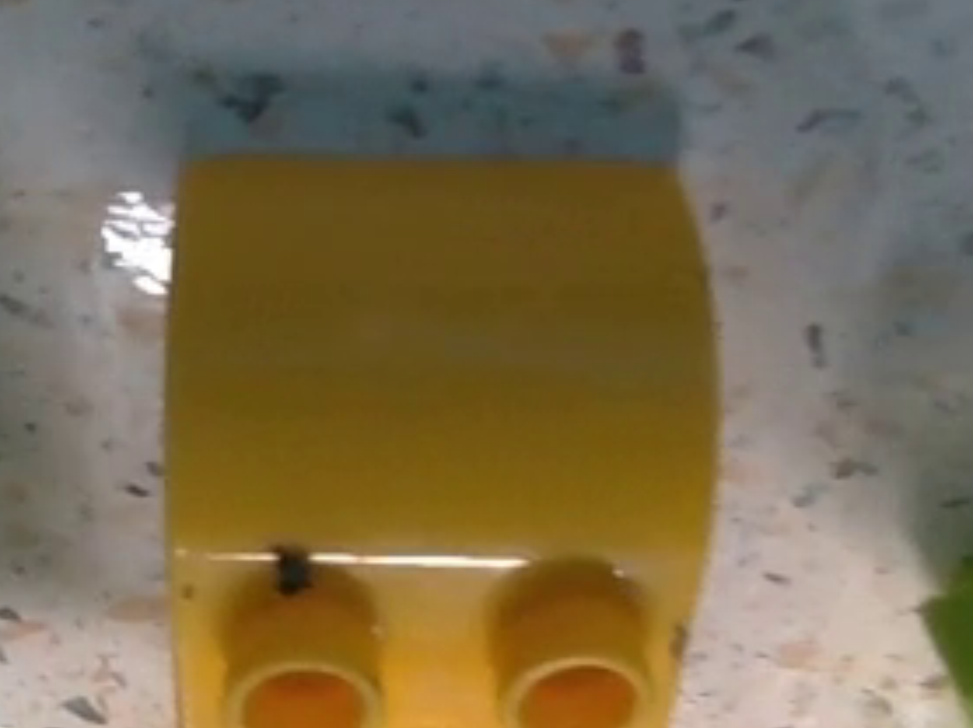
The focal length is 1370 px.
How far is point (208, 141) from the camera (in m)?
0.083
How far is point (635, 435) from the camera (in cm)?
7.7
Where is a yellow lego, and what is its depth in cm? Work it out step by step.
Position in the image: (439, 369)
Opposite edges: (169, 540), (705, 540)
Apparent size = 705 - 169 = 536 px
Real size ≈ 3.0 cm
Distance from the camera = focal length * real size / apparent size = 1370 * 3.0 / 536 = 7.7 cm
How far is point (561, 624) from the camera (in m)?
0.078
